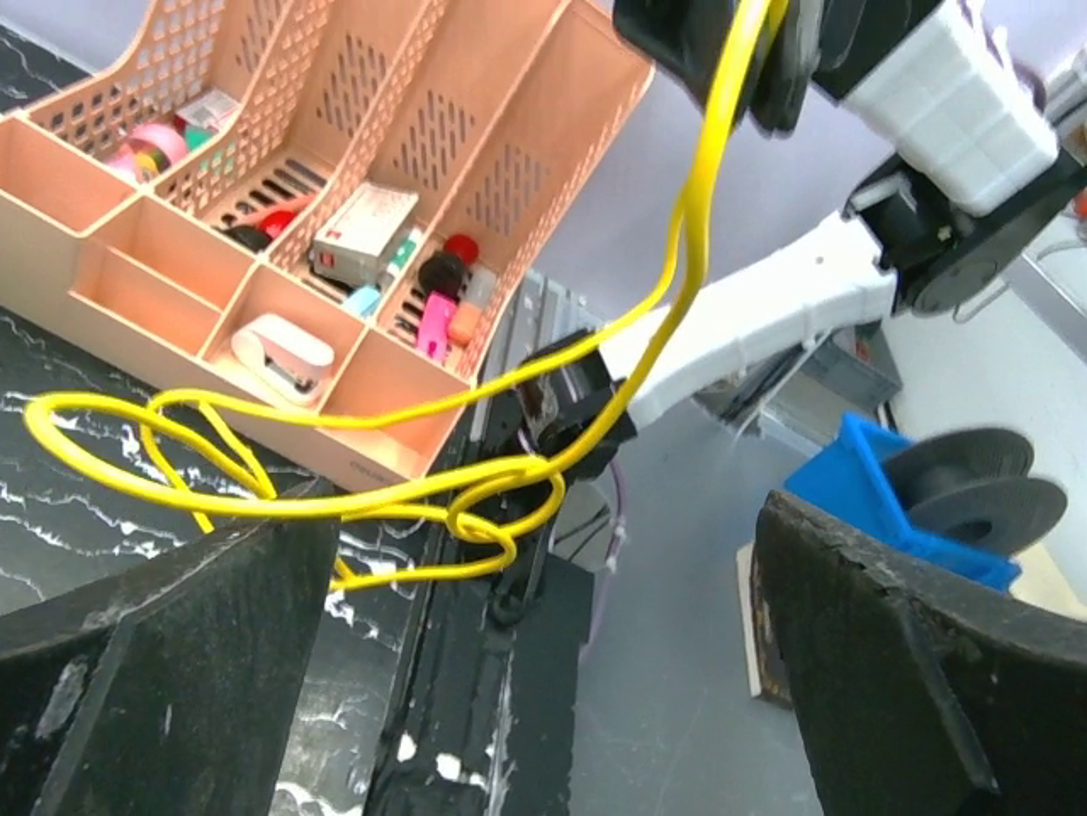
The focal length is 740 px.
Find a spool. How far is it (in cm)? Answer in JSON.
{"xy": [972, 500], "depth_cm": 71.6}
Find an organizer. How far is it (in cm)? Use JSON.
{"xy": [457, 101], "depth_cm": 63.9}
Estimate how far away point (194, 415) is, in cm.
48.4
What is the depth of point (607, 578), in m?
0.600
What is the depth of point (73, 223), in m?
0.472
